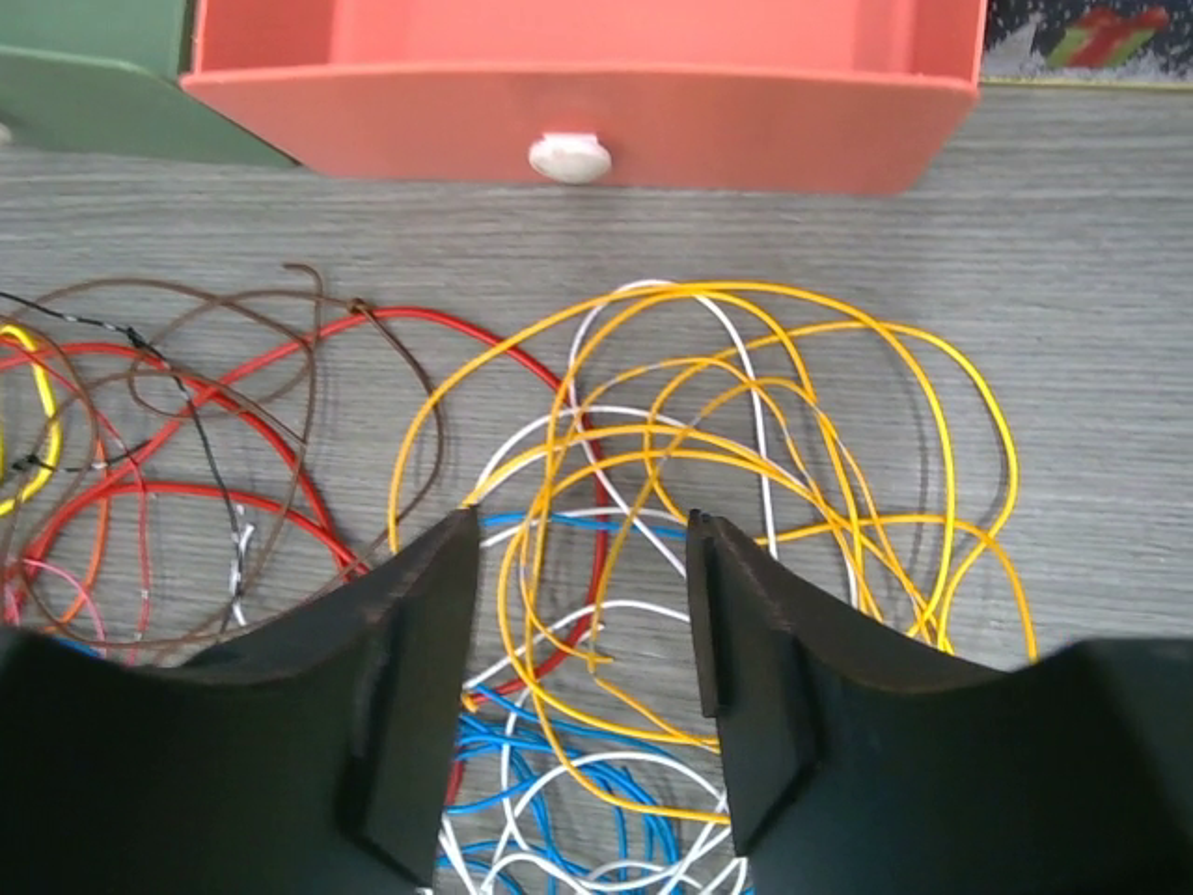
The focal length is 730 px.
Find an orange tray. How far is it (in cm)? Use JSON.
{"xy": [705, 94], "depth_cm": 15.9}
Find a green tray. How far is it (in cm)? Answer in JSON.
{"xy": [88, 66], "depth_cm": 17.9}
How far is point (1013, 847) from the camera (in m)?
0.044
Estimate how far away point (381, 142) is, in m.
0.204
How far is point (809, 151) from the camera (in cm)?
18.3
